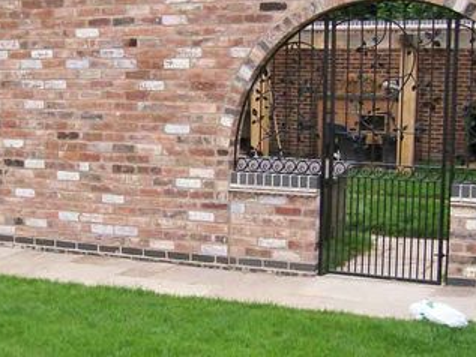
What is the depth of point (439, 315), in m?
5.559
